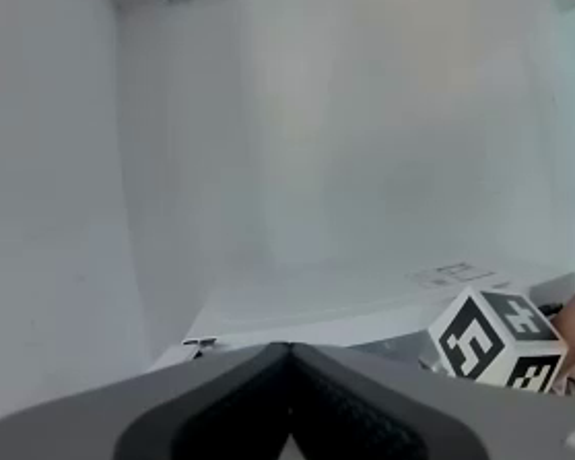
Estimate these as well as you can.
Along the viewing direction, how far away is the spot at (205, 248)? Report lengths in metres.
1.135 metres.

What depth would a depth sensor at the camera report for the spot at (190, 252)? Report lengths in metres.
1.130 metres.

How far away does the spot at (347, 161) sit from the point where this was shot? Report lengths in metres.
1.172 metres.

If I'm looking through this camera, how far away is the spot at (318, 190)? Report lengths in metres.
1.169 metres.

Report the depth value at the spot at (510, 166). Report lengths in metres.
1.265 metres.

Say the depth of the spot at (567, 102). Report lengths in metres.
1.299 metres.

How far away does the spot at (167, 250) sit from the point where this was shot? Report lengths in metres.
1.118 metres.

